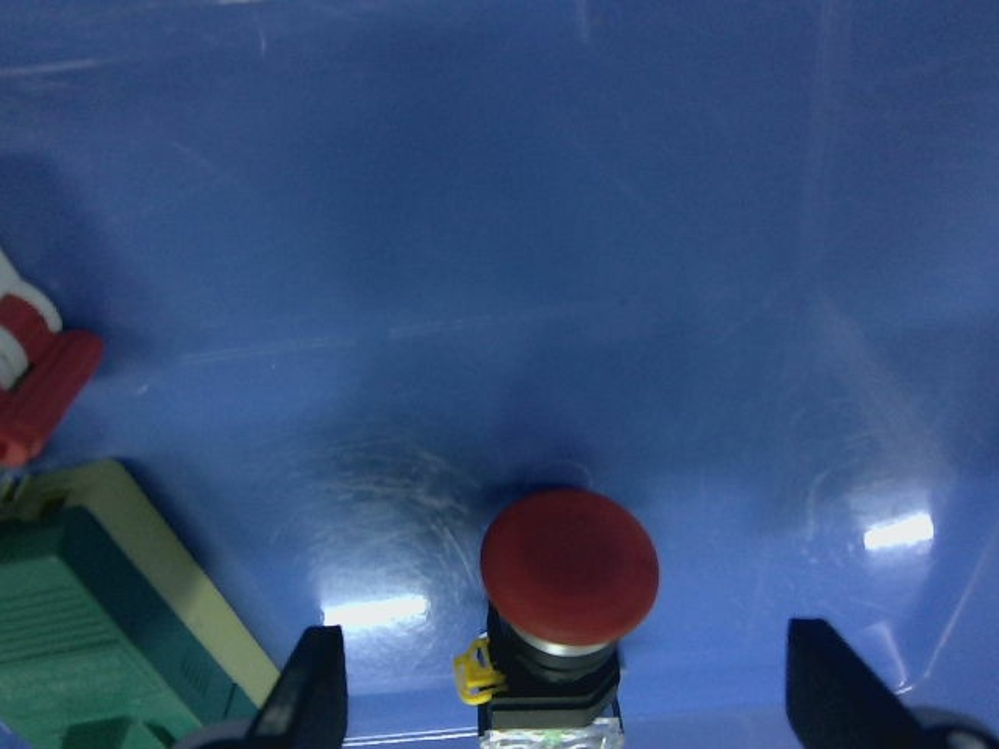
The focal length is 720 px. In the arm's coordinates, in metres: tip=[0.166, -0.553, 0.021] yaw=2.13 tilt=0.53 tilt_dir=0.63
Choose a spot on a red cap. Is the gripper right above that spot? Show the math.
Red cap: at (570, 565)
Where the gripper would land: (559, 636)
Offset right in the image ~ 0.001 m
Offset up in the image ~ 0.024 m
Image right, in the arm's axes = (cos(yaw), sin(yaw)) = (cos(2.13), sin(2.13)) = (-0.531, 0.848)
Image up, in the arm's axes = (-sin(yaw), cos(yaw)) = (-0.848, -0.531)
Move = offset right * image right + offset up * image up = 0.001 * (-0.531, 0.848) + 0.024 * (-0.848, -0.531) = (-0.021, -0.012) m
New position = tip + move = (0.166, -0.553) + (-0.021, -0.012) = (0.145, -0.565) m
Distance to move = sqrt((-0.021)**2 + (-0.012)**2) = 0.024 m
Lined up (within 0.02 m)? 0.024 >= 0.02, so no
